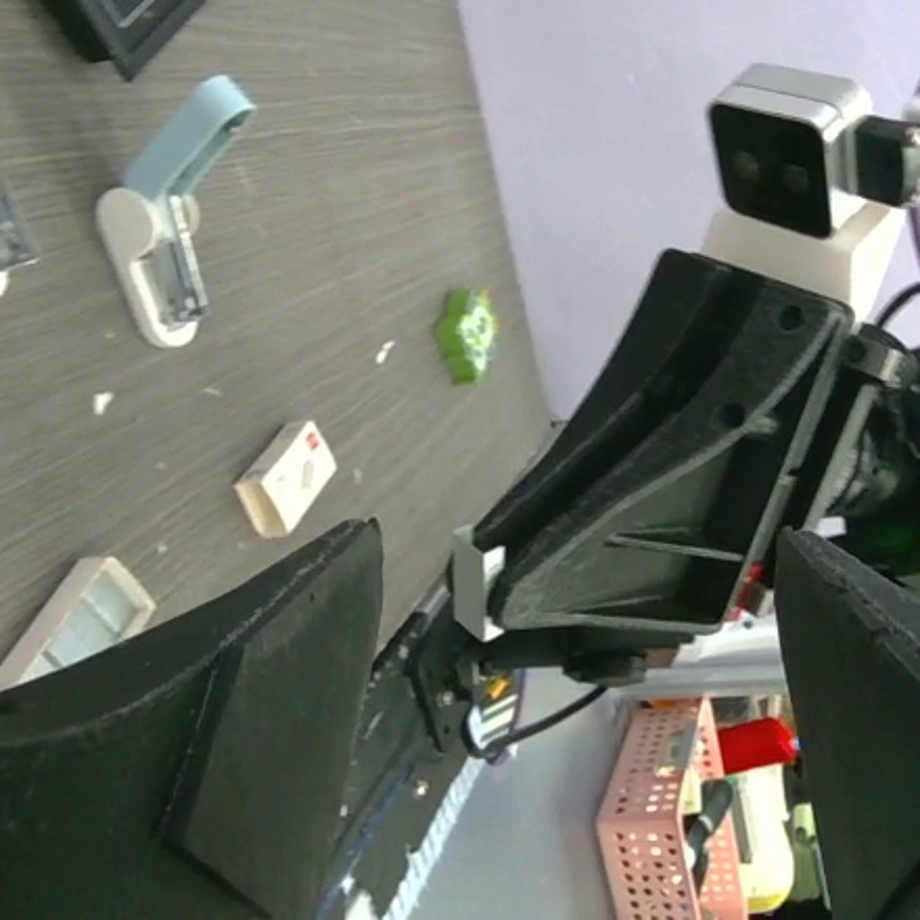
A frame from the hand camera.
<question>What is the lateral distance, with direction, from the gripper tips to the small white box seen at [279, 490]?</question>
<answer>Left: 139 millimetres</answer>
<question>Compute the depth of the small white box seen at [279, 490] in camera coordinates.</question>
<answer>412 millimetres</answer>
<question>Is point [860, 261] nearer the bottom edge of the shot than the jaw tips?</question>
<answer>No</answer>
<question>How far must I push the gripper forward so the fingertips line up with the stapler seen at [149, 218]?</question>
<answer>199 millimetres</answer>
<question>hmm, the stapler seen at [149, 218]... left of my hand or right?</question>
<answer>Left</answer>
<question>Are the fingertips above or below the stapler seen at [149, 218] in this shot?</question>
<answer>Below</answer>
